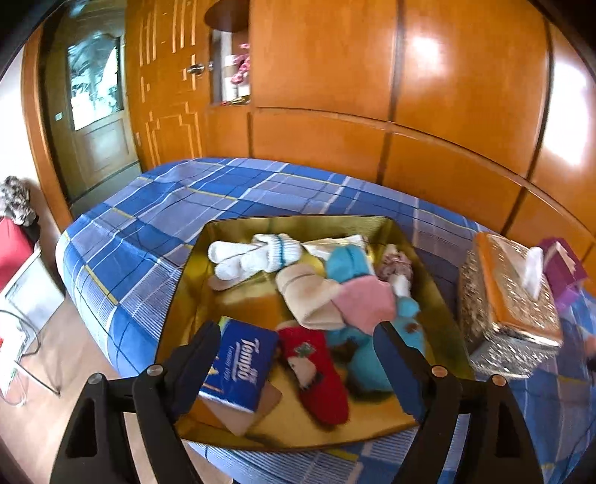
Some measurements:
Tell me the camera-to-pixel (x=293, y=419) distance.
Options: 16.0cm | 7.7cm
16.0cm
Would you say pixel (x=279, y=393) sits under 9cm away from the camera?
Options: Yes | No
No
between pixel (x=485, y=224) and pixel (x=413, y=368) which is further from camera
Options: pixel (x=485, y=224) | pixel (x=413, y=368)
pixel (x=485, y=224)
